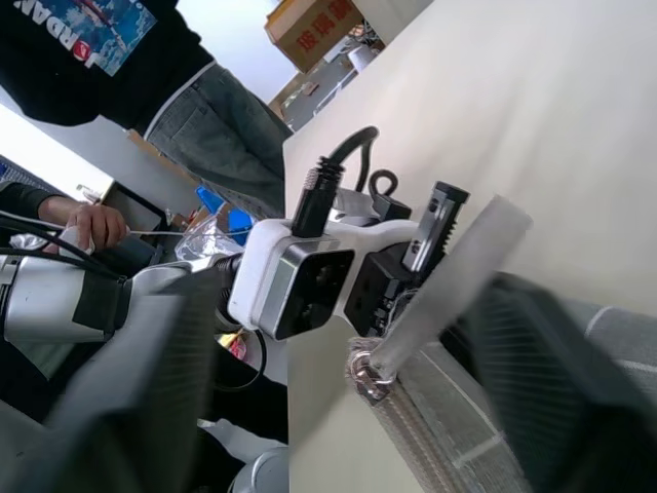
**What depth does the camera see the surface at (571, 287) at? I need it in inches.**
The depth is 8.4in.

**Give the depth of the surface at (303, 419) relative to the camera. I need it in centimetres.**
It's roughly 28.7cm from the lens.

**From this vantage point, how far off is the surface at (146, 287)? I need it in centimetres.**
About 35.4cm.

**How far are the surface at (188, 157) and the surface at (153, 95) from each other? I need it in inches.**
Somewhere around 6.1in.

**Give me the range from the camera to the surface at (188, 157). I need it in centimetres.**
I'd estimate 96.0cm.

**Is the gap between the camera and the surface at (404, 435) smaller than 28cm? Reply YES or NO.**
YES

